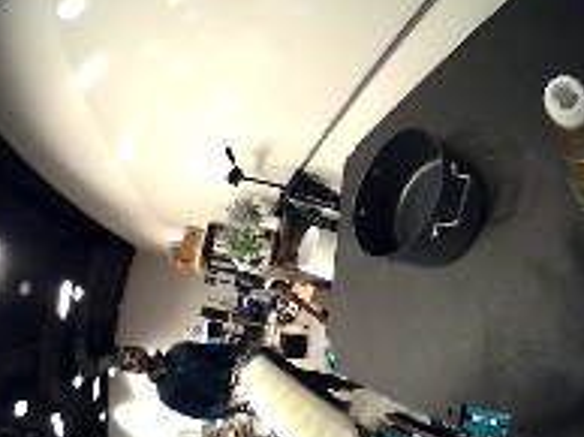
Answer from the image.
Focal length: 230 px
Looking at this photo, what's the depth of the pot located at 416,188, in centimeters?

55.1 cm.

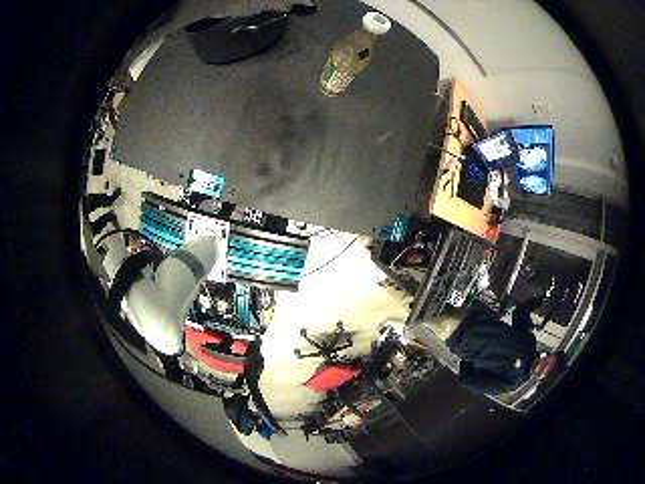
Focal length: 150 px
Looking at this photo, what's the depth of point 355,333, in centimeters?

144.5 cm.

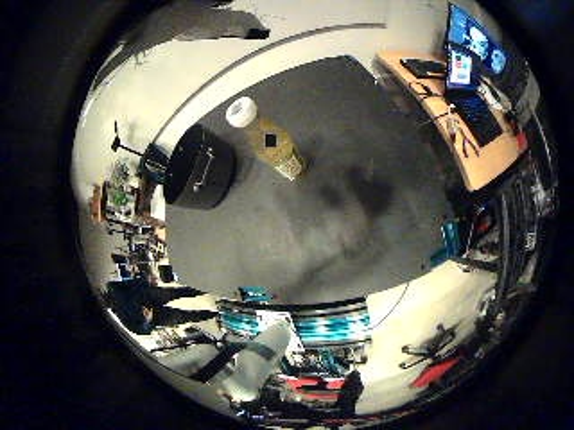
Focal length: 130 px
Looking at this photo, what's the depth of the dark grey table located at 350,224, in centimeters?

29.1 cm.

